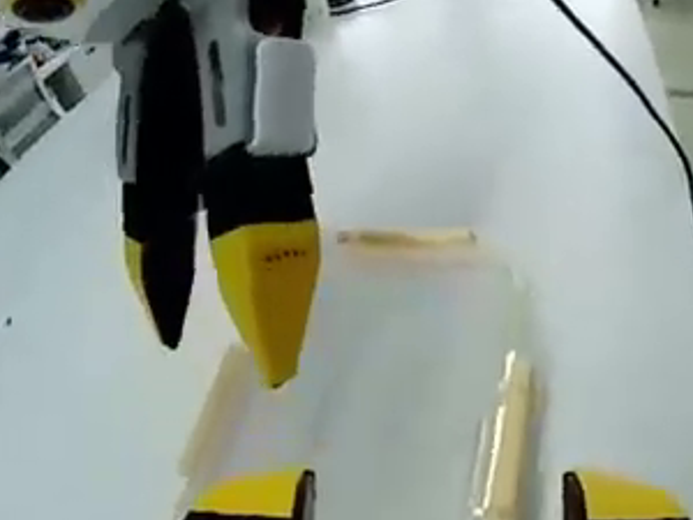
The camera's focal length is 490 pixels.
**Depth estimate for the spot at (232, 19), please. Reply in plain English.**
The spot at (232, 19) lies at roughly 11.8 centimetres from the camera.

**Is it the case that the spot at (530, 287) lies farther from the camera than the spot at (130, 176)? Yes or no?**
yes

**Out of the spot at (467, 280) and the spot at (449, 387), which is closer in? Reply in plain English.**
Between the spot at (449, 387) and the spot at (467, 280), the nearer to the camera turns out to be the spot at (449, 387).

**How far back from the lens is the spot at (590, 456)? Reply in plain English.**
In this image, the depth of the spot at (590, 456) is roughly 17.7 centimetres.

**How far is the spot at (608, 218) from where the picture was taken? Reply in plain English.**
The image puts the spot at (608, 218) at a depth of 26.2 centimetres.

**What's the distance between the spot at (608, 218) and the spot at (530, 287)? Reply in plain English.**
The real-world distance between the spot at (608, 218) and the spot at (530, 287) is approximately 7.2 centimetres.

